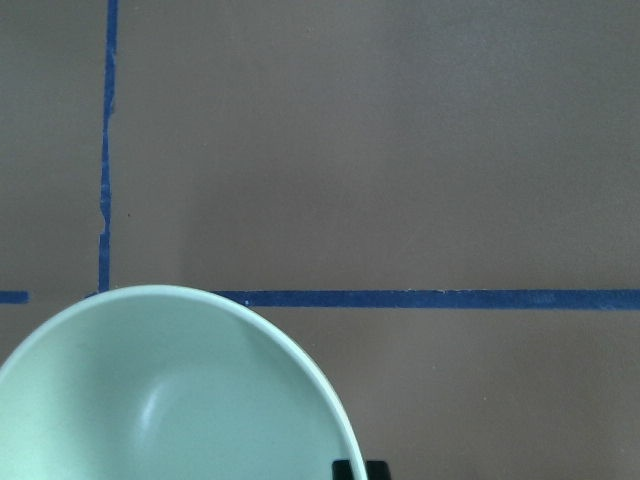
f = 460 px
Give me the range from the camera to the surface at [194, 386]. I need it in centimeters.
I'd estimate 19.4 centimeters.
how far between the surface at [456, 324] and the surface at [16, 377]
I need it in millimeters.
Estimated: 203 millimeters.
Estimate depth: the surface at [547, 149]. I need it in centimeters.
It's about 24.0 centimeters away.
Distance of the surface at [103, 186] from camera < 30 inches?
yes
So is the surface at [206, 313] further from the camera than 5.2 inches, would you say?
yes
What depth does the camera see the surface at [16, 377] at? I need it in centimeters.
Approximately 17.6 centimeters.
